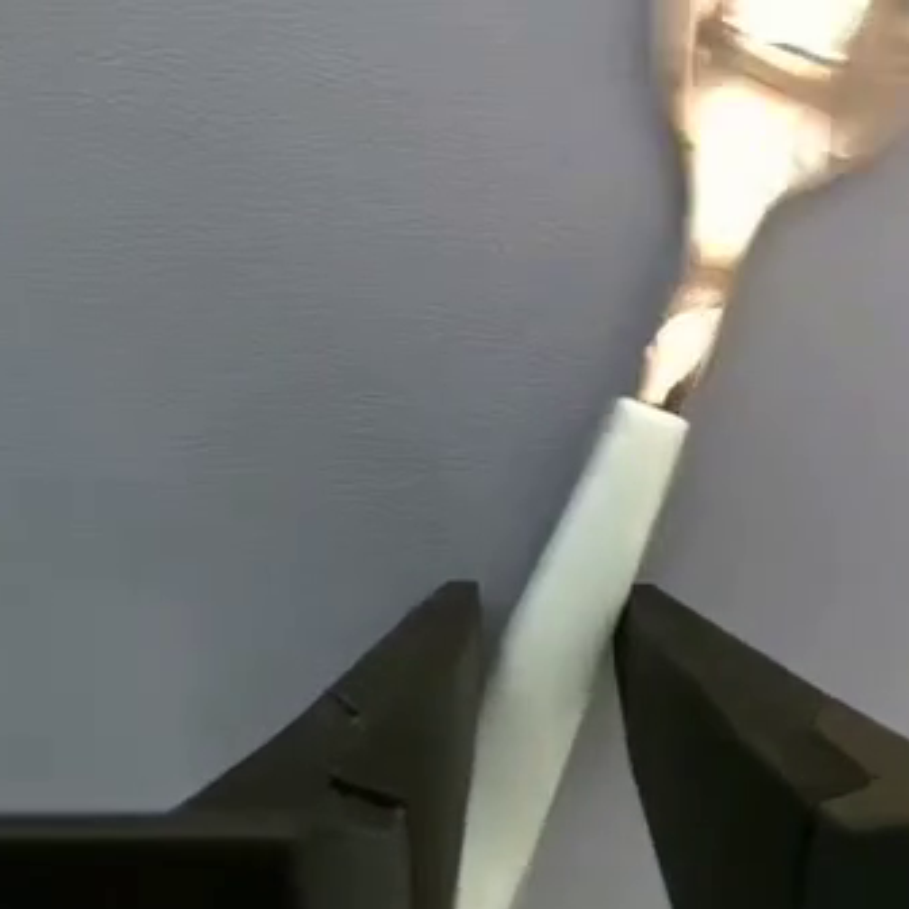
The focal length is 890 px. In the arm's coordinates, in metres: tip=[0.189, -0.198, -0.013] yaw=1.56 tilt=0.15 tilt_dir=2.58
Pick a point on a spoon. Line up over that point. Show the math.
Spoon: pixel (618, 501)
Going straight down, the gripper lands at: (568, 636)
Error right in the picture ≈ 0.003 m
Error up in the picture ≈ 0.019 m
Picture right, in the arm's axes = (cos(yaw), sin(yaw)) = (cos(1.56), sin(1.56)) = (0.011, 1.000)
Picture up, in the arm's axes = (-sin(yaw), cos(yaw)) = (-1.000, 0.011)
Move = error right · picture right + error up · picture up = 0.003 · (0.011, 1.000) + 0.019 · (-1.000, 0.011) = (-0.019, 0.003) m
New position = tip + move = (0.189, -0.198) + (-0.019, 0.003) = (0.170, -0.195) m
Length of the move = √((-0.019)² + 0.003²) = 0.019 m
Lined up already (within 0.02 m)? 0.019 < 0.02, so yes
